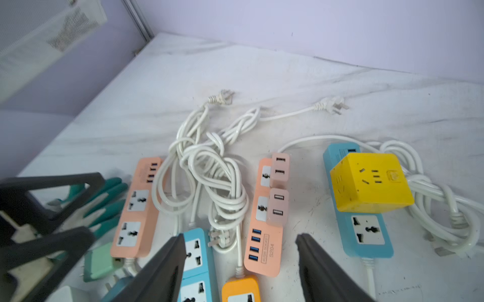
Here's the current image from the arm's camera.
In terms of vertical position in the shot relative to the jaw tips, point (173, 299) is further down.
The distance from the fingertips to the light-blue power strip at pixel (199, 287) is 190 mm.
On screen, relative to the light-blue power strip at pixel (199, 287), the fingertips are higher.
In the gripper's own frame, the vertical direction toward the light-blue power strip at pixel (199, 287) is down.
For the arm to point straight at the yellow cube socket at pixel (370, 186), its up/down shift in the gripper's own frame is 39 mm down.
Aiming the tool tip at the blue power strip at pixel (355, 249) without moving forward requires 152 mm right and 123 mm down.
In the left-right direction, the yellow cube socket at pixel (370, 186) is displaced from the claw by 154 mm right.
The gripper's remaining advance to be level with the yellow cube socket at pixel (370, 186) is 99 mm.
